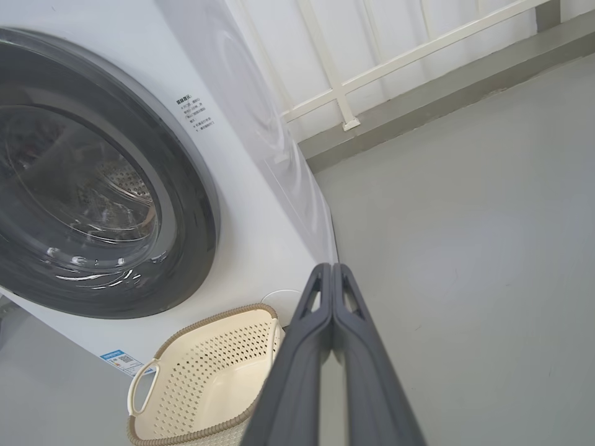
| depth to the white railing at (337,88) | 105.7 cm |
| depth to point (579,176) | 57.7 cm |
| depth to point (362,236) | 77.7 cm |
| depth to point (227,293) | 58.8 cm |
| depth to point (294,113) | 110.8 cm |
